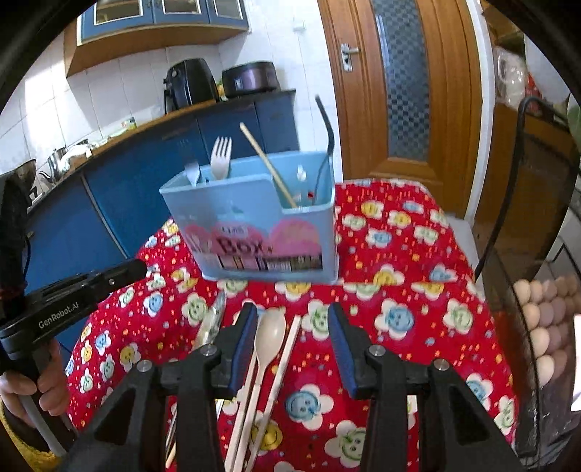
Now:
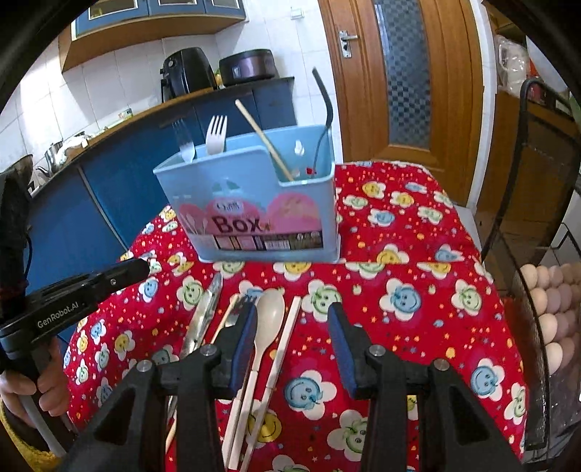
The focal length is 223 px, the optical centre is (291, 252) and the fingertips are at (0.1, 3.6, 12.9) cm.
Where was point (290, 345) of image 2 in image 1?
[290, 361]
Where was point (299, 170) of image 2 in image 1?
[300, 194]
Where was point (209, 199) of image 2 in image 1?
[214, 221]
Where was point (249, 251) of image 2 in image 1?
[252, 271]
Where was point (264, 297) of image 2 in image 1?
[266, 316]
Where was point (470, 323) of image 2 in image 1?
[461, 341]
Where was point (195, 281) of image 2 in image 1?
[200, 298]
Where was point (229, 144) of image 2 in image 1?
[234, 166]
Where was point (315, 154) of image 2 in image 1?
[316, 180]
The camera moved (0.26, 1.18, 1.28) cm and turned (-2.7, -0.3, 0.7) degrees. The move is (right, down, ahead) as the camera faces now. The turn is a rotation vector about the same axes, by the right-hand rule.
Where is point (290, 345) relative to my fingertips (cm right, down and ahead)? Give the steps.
Same point in image 1: (290, 361)
Lens distortion: small
Without the rotation = (290, 361) rotated by (2.7, 0.3, -0.7) degrees = (292, 348)
Disparity in y = 348 - 345 = 3 px, too small to triangulate
Depth by eye ~ 17.9 cm
Right of the camera ~ -0.1 cm
Down from the camera ~ 8.0 cm
From the fingertips = (right, down, depth) - fingertips = (-0.1, 8.0, 17.9) - (0.1, 3.6, 12.9) = (-0.2, 4.4, 5.0) cm
Would the fingertips close on that exact spot? no
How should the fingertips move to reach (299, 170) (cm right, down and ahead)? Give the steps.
Same point in image 1: (300, 194)
Lens distortion: too large to triangulate
Depth by eye ~ 23.2 cm
Right of the camera ~ 0.9 cm
Down from the camera ~ -8.9 cm
From the fingertips = (right, down, depth) - fingertips = (0.9, -8.9, 23.2) - (0.1, 3.6, 12.9) = (0.8, -12.5, 10.3) cm
Would the fingertips close on that exact spot? no
